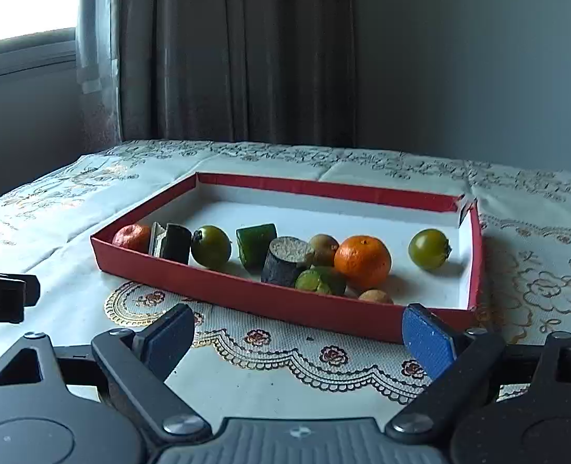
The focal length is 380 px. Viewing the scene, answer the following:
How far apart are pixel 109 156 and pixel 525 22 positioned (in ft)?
3.734

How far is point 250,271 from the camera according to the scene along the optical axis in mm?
328

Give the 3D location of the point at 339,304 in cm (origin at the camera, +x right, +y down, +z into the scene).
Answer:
(3.4, 4.5, 24.0)

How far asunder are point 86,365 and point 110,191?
491 mm

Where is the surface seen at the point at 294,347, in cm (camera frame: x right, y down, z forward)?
(0.6, 7.5, 24.7)

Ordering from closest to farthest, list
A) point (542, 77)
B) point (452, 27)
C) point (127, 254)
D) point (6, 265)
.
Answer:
point (127, 254) < point (6, 265) < point (542, 77) < point (452, 27)

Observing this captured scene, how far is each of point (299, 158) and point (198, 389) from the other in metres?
0.472

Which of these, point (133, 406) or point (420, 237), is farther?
point (420, 237)

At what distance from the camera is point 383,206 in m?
0.400

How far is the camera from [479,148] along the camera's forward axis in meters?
1.094

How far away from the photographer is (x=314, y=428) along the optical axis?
0.057m

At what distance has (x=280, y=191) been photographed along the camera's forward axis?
43.7 centimetres

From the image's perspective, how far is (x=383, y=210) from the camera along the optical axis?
1.315ft

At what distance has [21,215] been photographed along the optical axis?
45.1 cm

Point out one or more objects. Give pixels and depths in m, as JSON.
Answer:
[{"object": "shallow red box", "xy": [277, 302], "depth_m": 0.259}, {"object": "dark eggplant chunk", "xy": [287, 260], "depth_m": 0.285}]

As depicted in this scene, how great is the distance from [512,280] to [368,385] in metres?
0.173

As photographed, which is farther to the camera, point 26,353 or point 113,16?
point 113,16

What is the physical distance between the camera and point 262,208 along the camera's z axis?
1.444 feet
